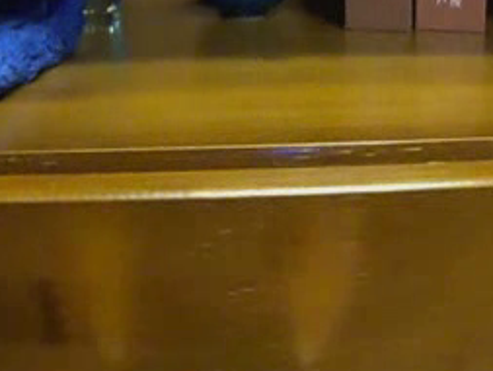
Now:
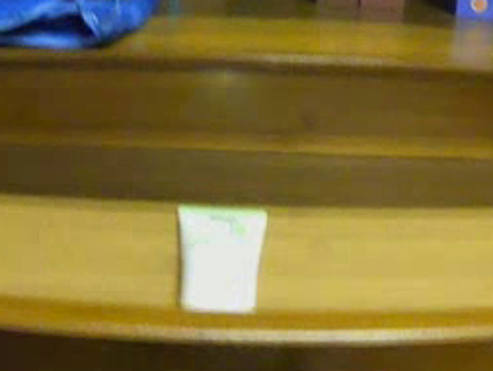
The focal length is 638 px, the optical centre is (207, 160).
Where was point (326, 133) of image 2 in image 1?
hidden
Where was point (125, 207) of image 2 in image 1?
out of view
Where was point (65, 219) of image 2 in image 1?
out of view
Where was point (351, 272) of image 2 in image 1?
out of view
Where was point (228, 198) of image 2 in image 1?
out of view
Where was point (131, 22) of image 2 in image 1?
out of view
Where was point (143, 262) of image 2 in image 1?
out of view
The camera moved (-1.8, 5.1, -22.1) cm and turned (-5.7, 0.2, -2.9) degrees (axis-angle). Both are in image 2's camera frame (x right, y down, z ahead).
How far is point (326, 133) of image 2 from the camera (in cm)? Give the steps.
In image 1: hidden, so can't triangulate
Estimated depth ≈ 49.7 cm
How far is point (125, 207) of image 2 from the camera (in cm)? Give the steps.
In image 1: out of view, so can't triangulate
Estimated depth ≈ 42.9 cm
